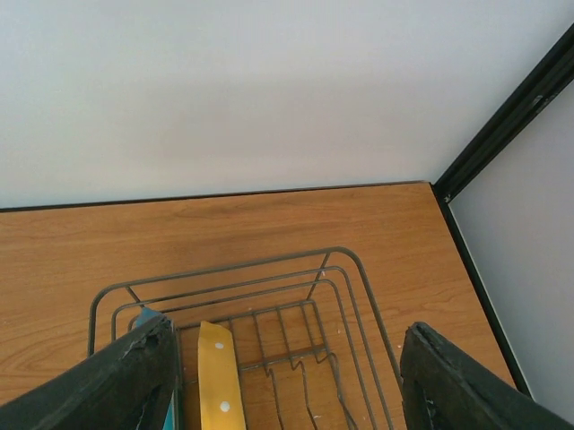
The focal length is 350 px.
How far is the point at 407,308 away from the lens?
461 mm

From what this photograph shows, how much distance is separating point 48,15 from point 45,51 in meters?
0.03

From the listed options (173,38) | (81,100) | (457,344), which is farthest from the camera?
(457,344)

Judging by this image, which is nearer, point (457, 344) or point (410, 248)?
point (457, 344)

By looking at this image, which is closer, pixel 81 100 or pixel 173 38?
pixel 173 38

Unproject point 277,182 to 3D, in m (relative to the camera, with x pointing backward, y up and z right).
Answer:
(-0.516, 0.045, -0.013)

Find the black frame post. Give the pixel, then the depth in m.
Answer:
(511,117), 0.441 m

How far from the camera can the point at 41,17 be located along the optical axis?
26.8cm

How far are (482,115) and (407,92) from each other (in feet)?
0.44

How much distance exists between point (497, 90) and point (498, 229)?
20.4cm

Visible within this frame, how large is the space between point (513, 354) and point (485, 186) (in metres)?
0.25

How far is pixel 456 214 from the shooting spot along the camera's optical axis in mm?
595

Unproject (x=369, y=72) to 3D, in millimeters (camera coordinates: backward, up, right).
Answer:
(-367, 148, 87)

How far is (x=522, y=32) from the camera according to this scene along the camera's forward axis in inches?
13.94

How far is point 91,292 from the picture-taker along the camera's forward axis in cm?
42.2

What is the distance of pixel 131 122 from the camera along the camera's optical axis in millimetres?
373

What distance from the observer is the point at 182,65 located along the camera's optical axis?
324mm

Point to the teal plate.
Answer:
(144, 315)

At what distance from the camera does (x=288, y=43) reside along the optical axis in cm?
32.2
